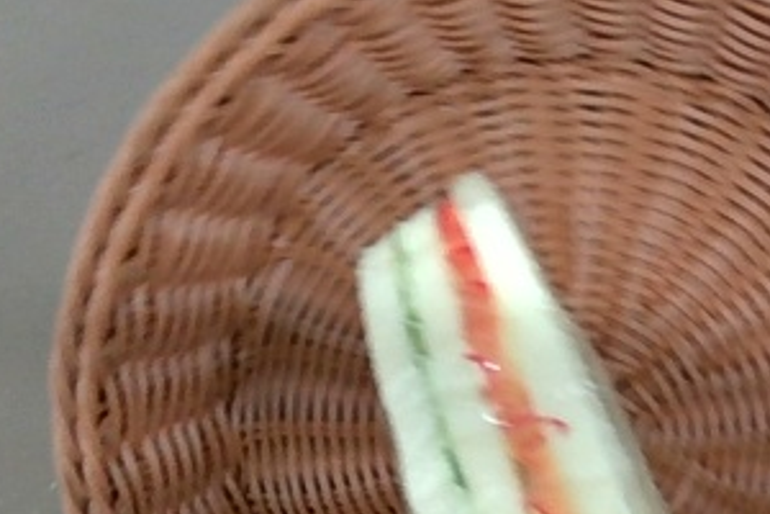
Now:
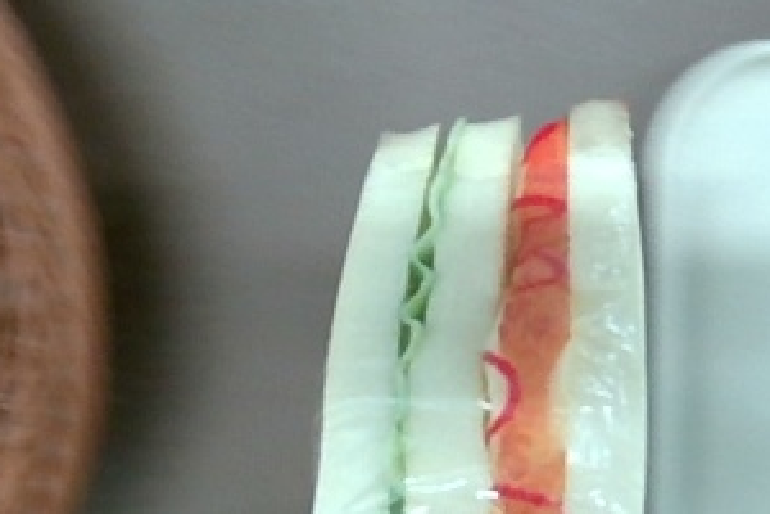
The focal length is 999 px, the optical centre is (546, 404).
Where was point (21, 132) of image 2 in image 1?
out of view
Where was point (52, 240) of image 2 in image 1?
out of view
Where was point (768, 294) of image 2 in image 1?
out of view
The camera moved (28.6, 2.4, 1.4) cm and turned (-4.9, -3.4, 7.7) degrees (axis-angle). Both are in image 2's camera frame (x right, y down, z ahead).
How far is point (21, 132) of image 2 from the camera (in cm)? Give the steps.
Match in image 1: out of view, so can't triangulate
Depth by eye ~ 23.7 cm
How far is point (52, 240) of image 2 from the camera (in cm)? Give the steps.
Match in image 1: out of view, so can't triangulate
Depth by eye ~ 24.5 cm
